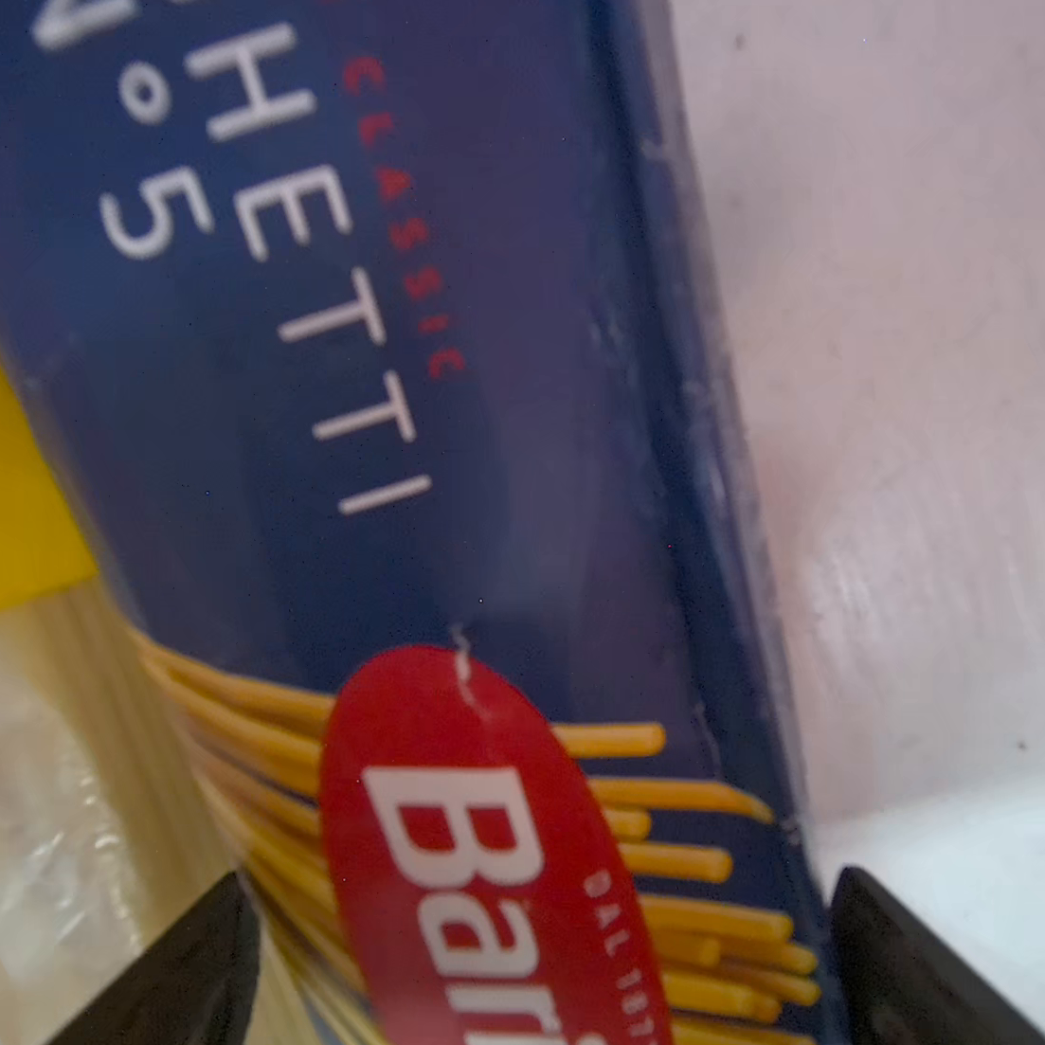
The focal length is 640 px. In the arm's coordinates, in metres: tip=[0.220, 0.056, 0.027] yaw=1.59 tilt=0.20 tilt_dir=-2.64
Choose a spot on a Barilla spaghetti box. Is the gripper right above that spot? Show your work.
Barilla spaghetti box: at (307, 209)
Where the gripper would land: (524, 905)
Offset right in the image ≈ -0.015 m
Offset up in the image ≈ 0.084 m
Image right, in the arm's axes = (cos(yaw), sin(yaw)) = (cos(1.59), sin(1.59)) = (-0.019, 1.000)
Image up, in the arm's axes = (-sin(yaw), cos(yaw)) = (-1.000, -0.019)
Move = offset right × image right + offset up × image up = -0.015 × (-0.019, 1.000) + 0.084 × (-1.000, -0.019) = (-0.084, -0.017) m
Goal = tip + move = (0.220, 0.056) + (-0.084, -0.017) = (0.136, 0.039) m
Length of the move = √((-0.084)² + (-0.017)²) = 0.086 m
Lined up (within 0.02 m)? 0.086 ≥ 0.02, so no
